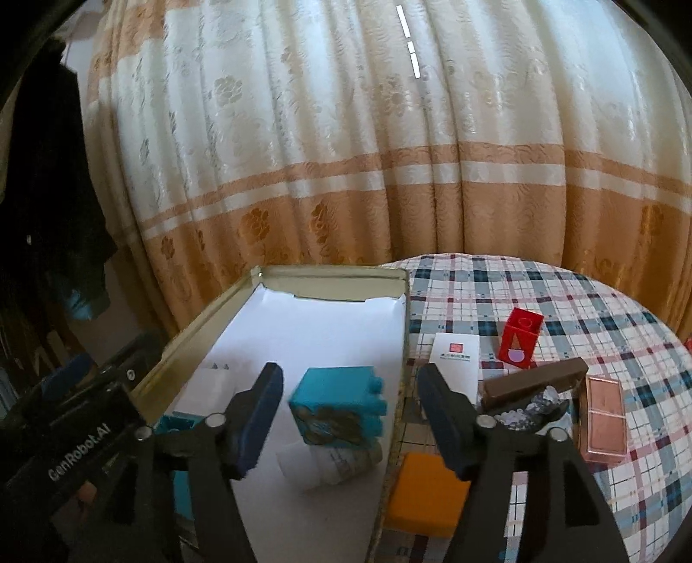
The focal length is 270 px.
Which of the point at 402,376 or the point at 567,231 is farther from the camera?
the point at 567,231

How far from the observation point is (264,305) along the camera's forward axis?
321mm

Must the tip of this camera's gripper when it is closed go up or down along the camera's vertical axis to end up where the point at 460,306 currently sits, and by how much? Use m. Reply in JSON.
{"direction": "up", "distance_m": 0.027}

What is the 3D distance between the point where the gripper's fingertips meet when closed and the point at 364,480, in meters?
0.073

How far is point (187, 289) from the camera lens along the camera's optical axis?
0.780 meters

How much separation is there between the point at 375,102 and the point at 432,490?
49.9 centimetres

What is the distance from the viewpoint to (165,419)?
131 mm

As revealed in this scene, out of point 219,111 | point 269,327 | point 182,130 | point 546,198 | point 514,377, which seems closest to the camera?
point 514,377

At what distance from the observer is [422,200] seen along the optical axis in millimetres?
423

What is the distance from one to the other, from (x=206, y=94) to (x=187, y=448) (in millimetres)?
667

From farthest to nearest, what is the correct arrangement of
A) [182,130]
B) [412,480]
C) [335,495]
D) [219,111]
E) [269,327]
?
1. [182,130]
2. [219,111]
3. [269,327]
4. [335,495]
5. [412,480]

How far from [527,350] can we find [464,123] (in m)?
0.345

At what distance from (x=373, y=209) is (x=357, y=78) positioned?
24.4 cm

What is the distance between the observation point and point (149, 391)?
0.552 ft

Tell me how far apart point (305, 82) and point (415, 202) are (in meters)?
0.328

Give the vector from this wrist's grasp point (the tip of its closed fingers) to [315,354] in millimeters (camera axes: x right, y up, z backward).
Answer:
(-33, -16, -116)

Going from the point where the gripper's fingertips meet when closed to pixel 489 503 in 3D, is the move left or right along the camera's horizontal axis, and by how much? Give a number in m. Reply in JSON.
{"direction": "right", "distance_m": 0.032}

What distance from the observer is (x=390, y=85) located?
0.334m

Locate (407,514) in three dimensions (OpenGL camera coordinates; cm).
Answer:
(2.7, -10.1, -9.2)

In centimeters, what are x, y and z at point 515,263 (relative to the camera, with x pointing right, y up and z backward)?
(24.9, 5.3, -34.1)

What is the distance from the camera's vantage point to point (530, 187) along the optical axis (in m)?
0.325

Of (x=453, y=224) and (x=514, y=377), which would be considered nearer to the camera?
(x=514, y=377)

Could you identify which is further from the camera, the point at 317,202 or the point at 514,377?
the point at 317,202

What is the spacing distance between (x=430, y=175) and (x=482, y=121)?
0.441 feet

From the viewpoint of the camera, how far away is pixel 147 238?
0.699 m

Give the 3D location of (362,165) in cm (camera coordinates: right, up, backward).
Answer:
(2.3, 23.3, -42.6)

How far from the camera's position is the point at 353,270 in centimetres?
30.6
